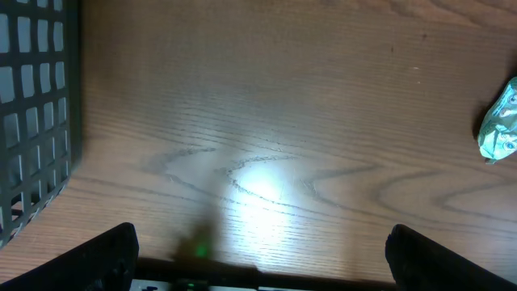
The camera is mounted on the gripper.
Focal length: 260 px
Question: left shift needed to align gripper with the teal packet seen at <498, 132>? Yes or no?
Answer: No.

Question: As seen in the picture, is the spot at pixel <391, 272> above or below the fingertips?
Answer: Below.

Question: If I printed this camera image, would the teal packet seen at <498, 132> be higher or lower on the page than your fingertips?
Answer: Higher.

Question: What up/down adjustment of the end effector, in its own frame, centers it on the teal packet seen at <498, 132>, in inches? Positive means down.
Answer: 1.8

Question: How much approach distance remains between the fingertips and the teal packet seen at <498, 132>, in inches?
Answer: 8.1

